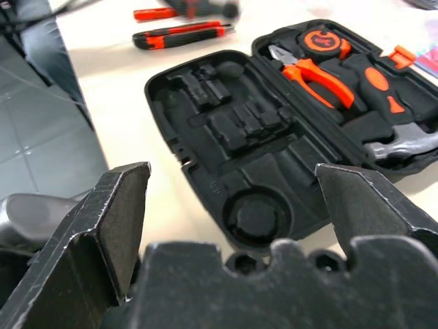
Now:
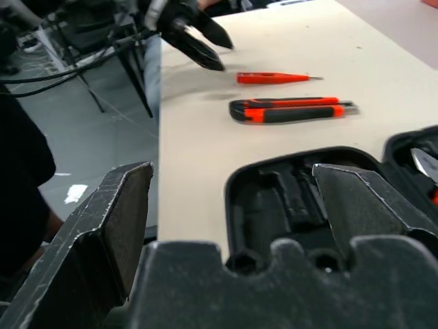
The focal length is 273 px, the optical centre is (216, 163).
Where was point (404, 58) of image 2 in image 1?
out of view
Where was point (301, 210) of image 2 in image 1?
[203, 95]
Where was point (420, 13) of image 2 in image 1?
out of view
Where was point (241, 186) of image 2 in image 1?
[156, 90]
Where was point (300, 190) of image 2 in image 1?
[199, 84]
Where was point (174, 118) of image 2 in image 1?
[84, 56]
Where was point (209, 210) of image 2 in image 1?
[136, 115]
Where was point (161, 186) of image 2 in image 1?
[90, 108]
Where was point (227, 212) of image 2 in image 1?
[150, 106]
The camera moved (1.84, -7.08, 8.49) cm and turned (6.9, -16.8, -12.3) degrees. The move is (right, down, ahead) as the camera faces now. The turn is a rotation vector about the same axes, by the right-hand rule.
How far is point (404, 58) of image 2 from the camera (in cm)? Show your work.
Same point in image 1: out of view, so can't triangulate
Depth ≈ 38.2 cm
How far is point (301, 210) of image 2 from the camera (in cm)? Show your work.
Same point in image 1: (203, 95)
Lens distortion: small
Corrected for the turn = (203, 95) rotated by (-6.9, 16.8, 12.3) degrees = (295, 135)
Shift in y = 135 − 210 = -75 px
Pixels from centre = 135 − 163 = -28 px
Depth = (focal length × move down − pixels from centre × move ahead) ÷ shift = (273 × (-7.08) − (-28) × 8.49) ÷ (-75) = (-1932.84 − (-237.72)) ÷ (-75) = -1695.12 ÷ (-75) = 22.6 cm
